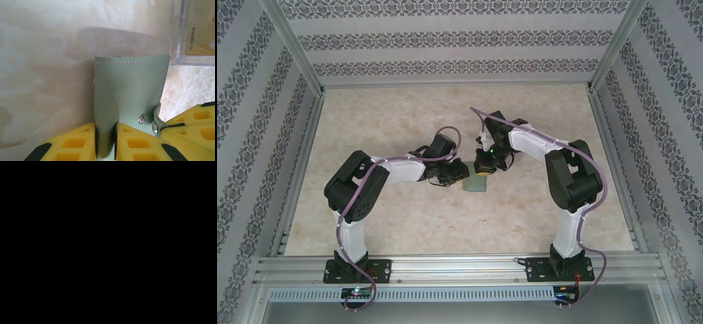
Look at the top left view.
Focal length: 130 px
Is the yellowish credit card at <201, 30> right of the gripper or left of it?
Right.
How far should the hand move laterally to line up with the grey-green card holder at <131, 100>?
Right: 17 mm.
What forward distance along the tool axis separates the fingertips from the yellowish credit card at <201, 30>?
83 mm.
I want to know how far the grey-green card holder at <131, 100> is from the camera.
90 mm.
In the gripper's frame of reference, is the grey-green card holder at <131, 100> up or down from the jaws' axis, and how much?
Up: 21 mm.
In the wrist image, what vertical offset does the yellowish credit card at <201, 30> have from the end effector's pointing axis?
Up: 60 mm.
